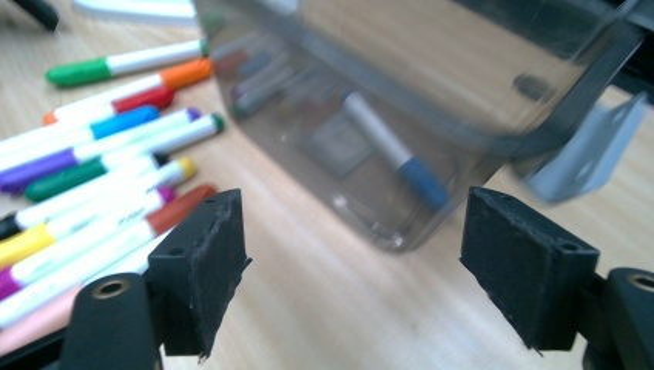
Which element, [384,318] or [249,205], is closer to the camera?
[384,318]

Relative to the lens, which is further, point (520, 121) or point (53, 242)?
point (520, 121)

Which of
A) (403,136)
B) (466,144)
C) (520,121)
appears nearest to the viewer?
(466,144)

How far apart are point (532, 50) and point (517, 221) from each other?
195 mm

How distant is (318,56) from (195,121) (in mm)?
163

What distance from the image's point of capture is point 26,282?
0.18 metres

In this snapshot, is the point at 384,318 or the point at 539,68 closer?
the point at 384,318

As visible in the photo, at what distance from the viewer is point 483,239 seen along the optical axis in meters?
0.09

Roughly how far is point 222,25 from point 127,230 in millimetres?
133

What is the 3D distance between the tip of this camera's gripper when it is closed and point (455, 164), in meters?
0.05

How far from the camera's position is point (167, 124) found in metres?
0.25

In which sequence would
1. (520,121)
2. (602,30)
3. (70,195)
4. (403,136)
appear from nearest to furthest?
(403,136)
(602,30)
(70,195)
(520,121)

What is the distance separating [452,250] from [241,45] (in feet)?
0.62

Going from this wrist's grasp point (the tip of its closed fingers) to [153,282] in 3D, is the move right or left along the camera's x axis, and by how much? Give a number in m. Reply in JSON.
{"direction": "left", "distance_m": 0.042}

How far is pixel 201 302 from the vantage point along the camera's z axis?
2.65 inches

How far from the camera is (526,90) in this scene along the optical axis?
23.3cm

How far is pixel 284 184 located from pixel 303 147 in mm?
50

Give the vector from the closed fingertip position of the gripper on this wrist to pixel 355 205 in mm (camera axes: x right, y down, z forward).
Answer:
(9, 6, 98)

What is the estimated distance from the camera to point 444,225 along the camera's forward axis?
24.3 cm

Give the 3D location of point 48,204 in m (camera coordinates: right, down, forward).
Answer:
(-0.170, 0.012, 0.203)

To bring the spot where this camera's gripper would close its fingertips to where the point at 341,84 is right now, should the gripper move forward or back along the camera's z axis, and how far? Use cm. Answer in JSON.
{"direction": "forward", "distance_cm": 2.8}

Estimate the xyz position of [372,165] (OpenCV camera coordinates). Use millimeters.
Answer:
(23, -10, 169)

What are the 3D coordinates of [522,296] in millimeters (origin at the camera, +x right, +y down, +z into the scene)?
(43, 25, 74)

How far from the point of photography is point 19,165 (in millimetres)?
217

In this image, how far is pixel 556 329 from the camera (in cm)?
6.8

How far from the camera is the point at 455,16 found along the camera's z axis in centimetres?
24.3

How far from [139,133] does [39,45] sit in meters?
0.18
